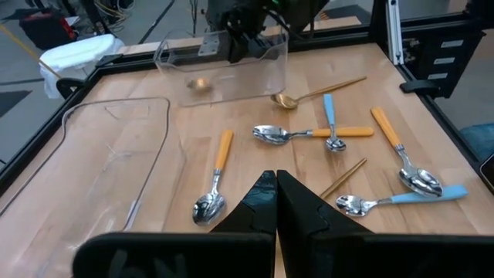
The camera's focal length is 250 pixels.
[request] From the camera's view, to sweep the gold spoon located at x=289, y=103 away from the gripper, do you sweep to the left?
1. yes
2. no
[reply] 2
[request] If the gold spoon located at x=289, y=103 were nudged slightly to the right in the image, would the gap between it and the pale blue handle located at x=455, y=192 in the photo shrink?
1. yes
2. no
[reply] 1
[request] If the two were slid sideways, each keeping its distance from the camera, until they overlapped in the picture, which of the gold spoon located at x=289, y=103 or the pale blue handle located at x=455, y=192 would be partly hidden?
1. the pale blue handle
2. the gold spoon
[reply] 2
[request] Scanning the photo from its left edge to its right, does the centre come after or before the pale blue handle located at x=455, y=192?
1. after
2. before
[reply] 2
